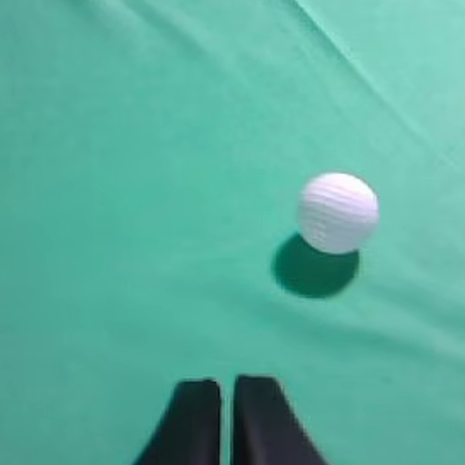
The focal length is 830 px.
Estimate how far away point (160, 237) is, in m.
0.398
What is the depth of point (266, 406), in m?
0.106
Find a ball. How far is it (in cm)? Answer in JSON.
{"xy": [339, 203], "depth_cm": 36.5}
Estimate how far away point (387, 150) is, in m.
0.438
